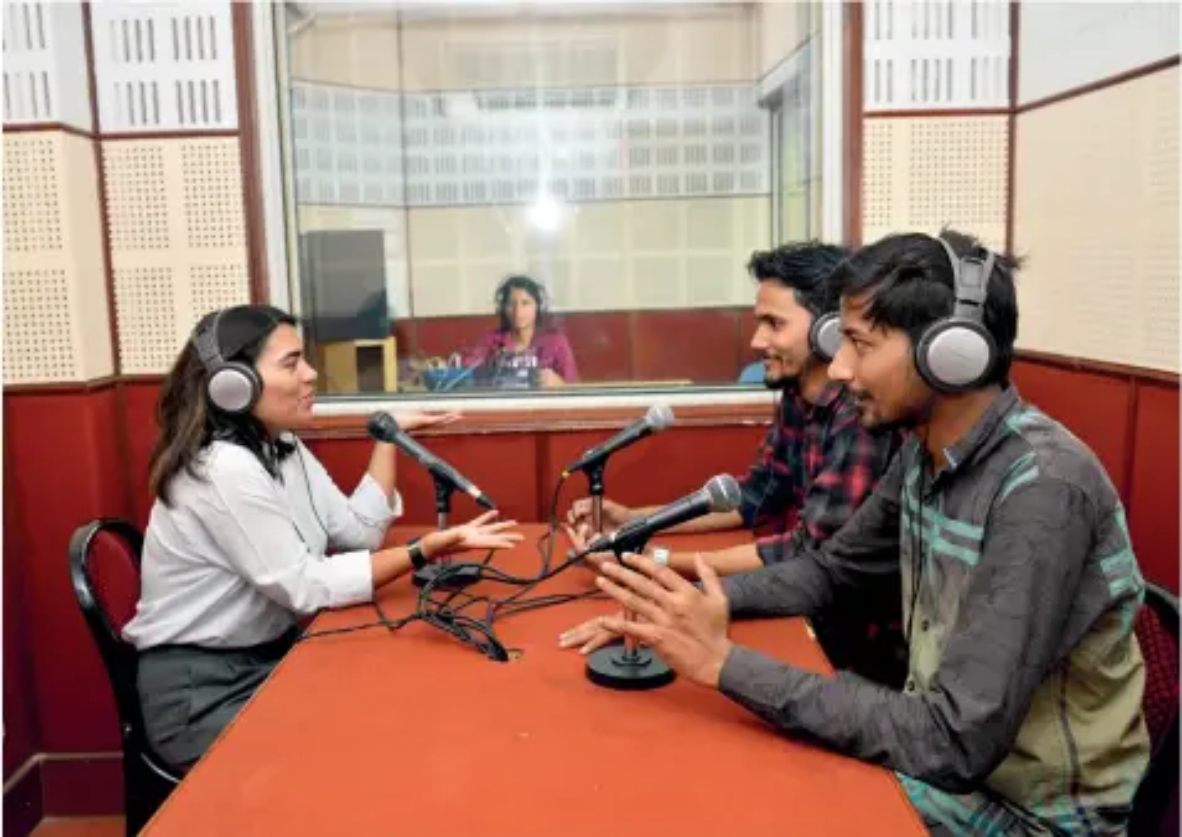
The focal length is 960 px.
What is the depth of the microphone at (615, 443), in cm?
179.3
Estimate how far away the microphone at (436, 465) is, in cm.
188.5
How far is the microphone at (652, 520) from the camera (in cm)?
142.0
